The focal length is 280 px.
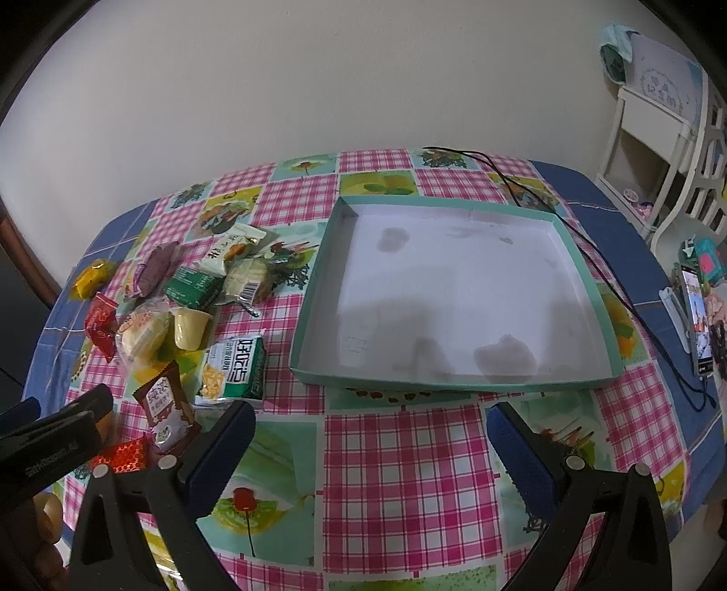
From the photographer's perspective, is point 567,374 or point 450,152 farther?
point 450,152

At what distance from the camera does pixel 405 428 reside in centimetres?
19.9

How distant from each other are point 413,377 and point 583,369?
16.9cm

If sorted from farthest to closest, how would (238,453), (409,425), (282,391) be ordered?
(282,391) → (409,425) → (238,453)

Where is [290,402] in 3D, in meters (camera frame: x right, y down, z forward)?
(-0.064, 0.067, 0.217)

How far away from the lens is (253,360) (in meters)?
0.211

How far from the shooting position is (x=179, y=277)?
27.6 cm

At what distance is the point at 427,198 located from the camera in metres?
0.316

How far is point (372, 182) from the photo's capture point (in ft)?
1.271

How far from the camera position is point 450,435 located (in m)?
0.192

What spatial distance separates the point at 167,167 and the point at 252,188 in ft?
0.933

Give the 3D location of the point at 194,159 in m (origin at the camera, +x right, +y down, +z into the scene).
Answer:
(-0.372, -0.343, 0.438)

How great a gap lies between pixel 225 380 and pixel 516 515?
0.812ft

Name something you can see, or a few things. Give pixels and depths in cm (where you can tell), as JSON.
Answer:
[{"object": "black cable", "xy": [586, 255]}, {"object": "white shelf", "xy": [659, 132]}, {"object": "teal tray", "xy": [314, 291], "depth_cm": 26.0}, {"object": "phone", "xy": [698, 318]}]

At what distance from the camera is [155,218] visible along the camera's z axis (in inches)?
16.70

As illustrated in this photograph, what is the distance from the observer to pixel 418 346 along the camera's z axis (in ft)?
0.775

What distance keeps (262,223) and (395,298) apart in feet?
0.744

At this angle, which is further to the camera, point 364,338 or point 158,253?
point 158,253
